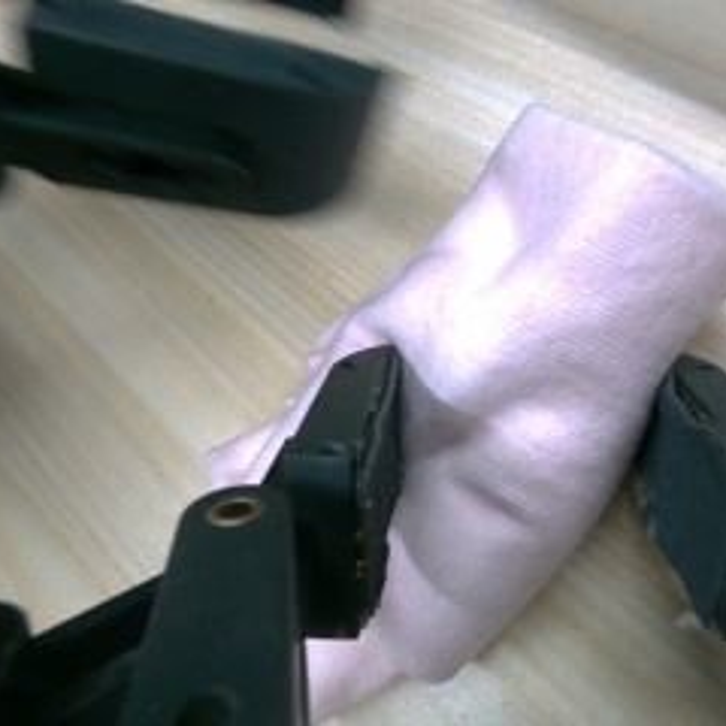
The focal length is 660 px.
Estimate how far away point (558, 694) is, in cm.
10.5
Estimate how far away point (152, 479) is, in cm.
13.8
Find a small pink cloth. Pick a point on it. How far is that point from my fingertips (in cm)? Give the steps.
Where the fingertips would meet: at (516, 401), depth: about 11.2 cm
Small pink cloth: at (597, 249), depth: about 7.7 cm
Ahead = object depth - fingertip depth = 7.7 - 11.2 = -3.5 cm
Right of the fingertips: about 0.7 cm
Down from the fingertips: about -2.0 cm
Distance = sqrt(ahead^2 + right^2 + down^2) = sqrt((-3.5)^2 + 0.7^2 + (-2.0)^2) = 4.1 cm
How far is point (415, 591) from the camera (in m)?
0.09
